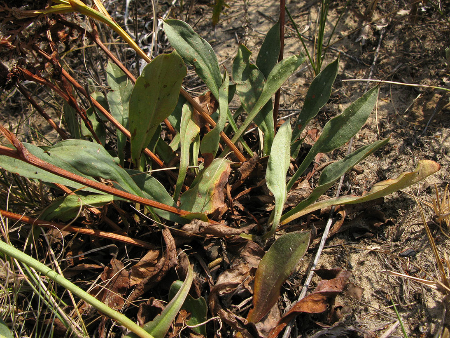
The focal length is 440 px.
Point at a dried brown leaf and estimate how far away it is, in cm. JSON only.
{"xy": [158, 267], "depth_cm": 33.4}
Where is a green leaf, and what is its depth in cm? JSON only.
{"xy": [376, 189], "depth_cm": 34.3}
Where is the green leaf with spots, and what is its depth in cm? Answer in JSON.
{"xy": [154, 99], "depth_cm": 33.8}
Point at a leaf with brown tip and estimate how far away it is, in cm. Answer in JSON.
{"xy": [276, 271], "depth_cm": 31.4}
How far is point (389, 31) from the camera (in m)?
0.476
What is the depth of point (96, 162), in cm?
33.1
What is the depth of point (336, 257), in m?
0.351
